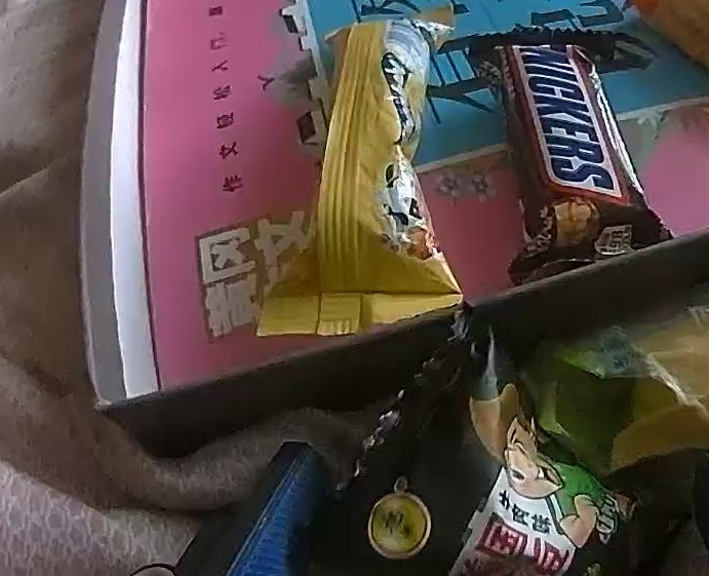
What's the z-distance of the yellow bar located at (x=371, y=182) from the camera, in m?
Around 0.125 m.

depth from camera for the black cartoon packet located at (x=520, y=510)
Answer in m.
Around 0.097 m.

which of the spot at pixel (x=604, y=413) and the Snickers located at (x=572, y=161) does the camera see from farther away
The Snickers located at (x=572, y=161).

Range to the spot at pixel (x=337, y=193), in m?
Around 0.125 m.

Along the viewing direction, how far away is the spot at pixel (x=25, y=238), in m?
Around 0.169 m.

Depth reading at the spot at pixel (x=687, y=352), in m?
Around 0.106 m.

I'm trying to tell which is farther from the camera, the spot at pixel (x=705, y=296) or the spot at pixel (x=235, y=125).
The spot at pixel (x=235, y=125).

